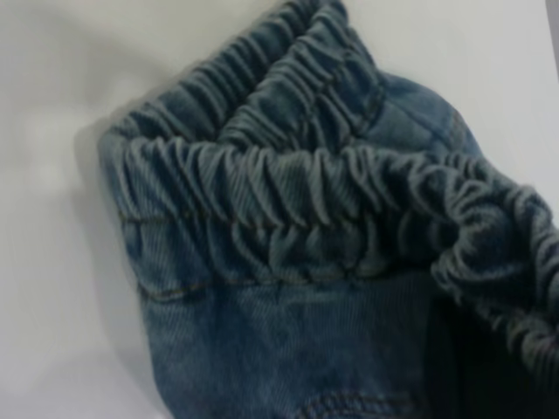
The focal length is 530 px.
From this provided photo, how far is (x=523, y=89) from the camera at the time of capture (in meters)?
0.357

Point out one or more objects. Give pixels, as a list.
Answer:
- waistband (288, 205)

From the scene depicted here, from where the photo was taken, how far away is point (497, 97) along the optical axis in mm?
323
